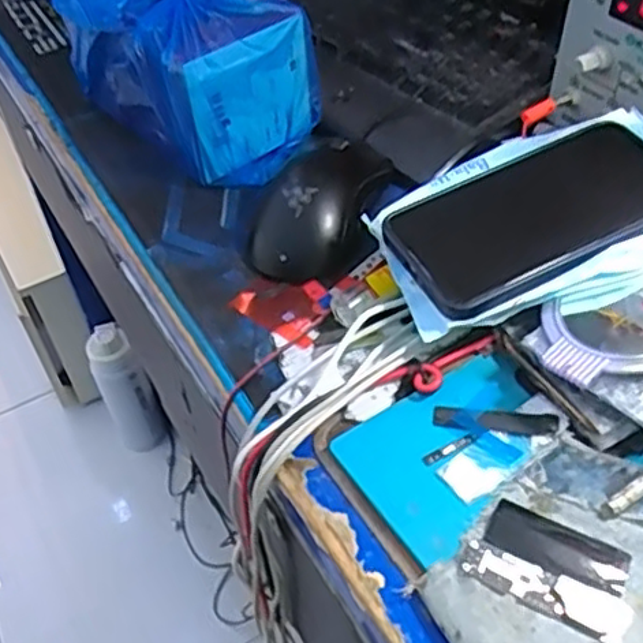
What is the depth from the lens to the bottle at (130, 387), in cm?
127.1
